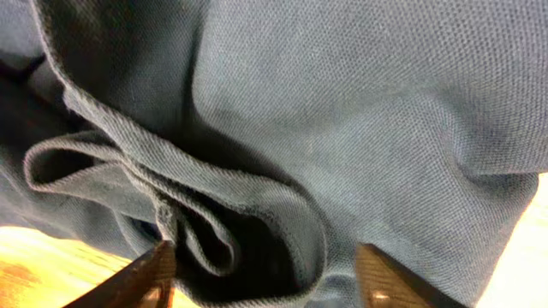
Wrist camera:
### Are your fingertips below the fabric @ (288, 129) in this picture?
yes

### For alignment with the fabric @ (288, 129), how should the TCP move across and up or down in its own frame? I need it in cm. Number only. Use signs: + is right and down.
[+0.6, -3.5]

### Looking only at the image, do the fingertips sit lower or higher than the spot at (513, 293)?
higher

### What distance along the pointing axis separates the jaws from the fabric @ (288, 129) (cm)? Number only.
2.9

